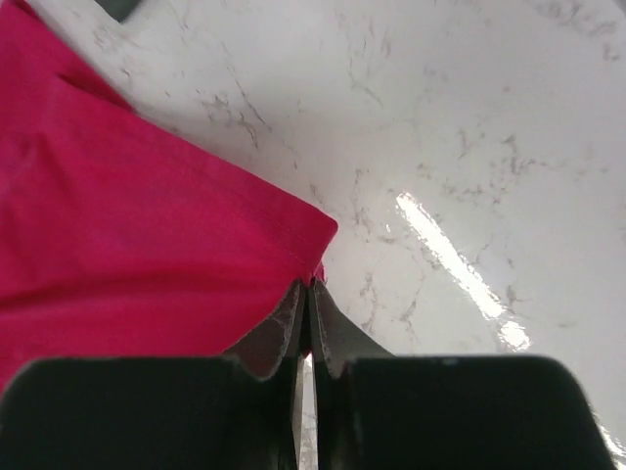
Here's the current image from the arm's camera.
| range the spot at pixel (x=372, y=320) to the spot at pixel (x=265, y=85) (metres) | 0.171 |
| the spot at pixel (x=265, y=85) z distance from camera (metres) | 0.246 |
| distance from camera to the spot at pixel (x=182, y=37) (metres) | 0.249 |
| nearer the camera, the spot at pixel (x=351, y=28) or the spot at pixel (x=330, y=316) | spot at pixel (x=330, y=316) |
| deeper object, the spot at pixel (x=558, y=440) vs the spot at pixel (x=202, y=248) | spot at pixel (x=202, y=248) |
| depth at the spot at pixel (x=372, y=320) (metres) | 0.262 |
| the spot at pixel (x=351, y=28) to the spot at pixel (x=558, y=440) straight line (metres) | 0.250 |
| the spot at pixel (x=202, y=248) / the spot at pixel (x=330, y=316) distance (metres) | 0.170 |
